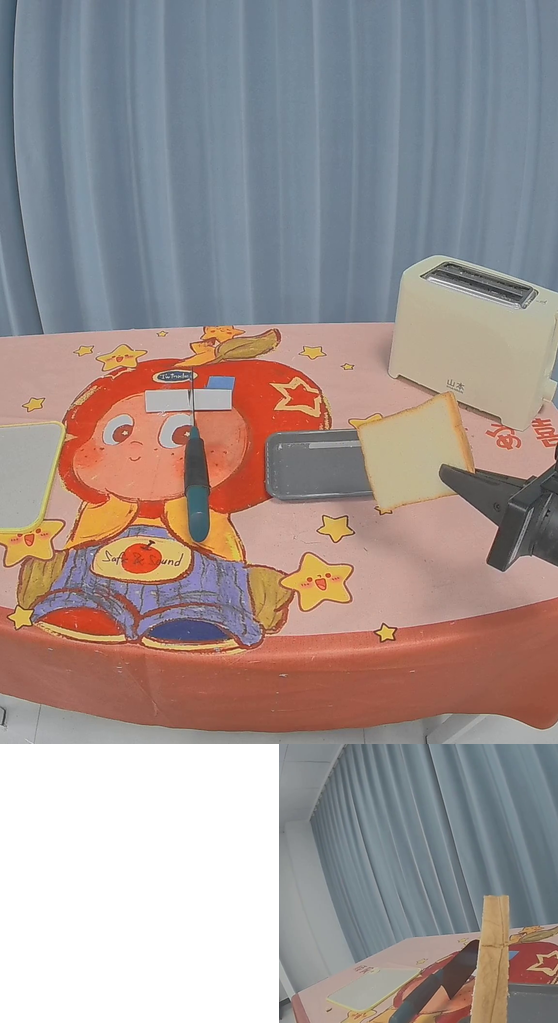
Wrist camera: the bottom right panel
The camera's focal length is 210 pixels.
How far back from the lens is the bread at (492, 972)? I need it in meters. 0.072 meters
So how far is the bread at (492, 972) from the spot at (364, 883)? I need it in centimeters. 260.2 centimeters
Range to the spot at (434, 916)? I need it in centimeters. 168.5 centimeters
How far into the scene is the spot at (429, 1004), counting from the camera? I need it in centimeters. 35.1 centimeters
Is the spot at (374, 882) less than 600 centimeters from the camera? yes
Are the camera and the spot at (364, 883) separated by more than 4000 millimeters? no
